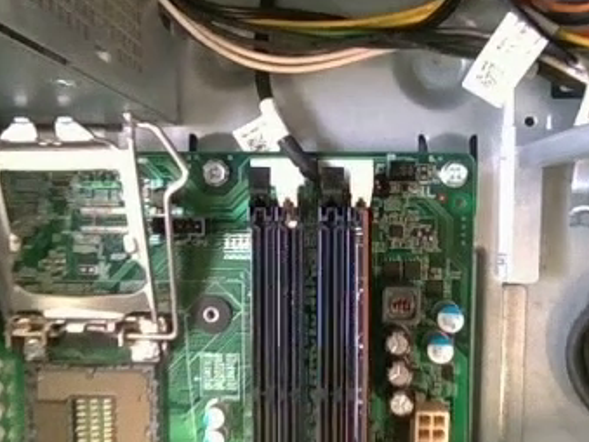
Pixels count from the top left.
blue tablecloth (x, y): Not in this picture
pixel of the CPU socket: (92, 428)
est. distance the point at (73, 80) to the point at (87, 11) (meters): 0.014
